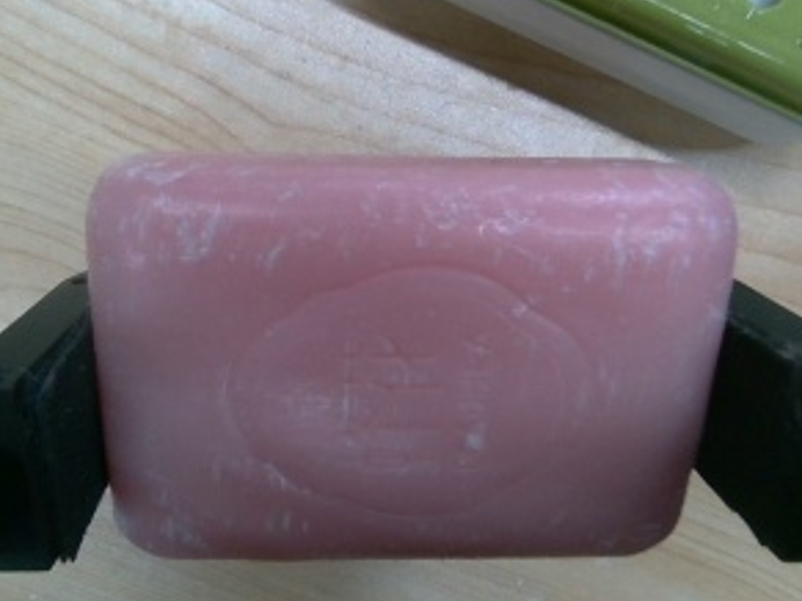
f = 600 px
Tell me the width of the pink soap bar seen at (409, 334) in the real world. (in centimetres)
Around 5.0 cm
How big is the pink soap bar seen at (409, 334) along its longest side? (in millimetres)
Around 75 mm
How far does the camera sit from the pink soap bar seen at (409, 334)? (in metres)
Around 0.069 m
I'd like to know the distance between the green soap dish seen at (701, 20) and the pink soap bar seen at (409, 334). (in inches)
Around 3.0 in
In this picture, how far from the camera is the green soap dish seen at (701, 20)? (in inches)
Around 3.8 in
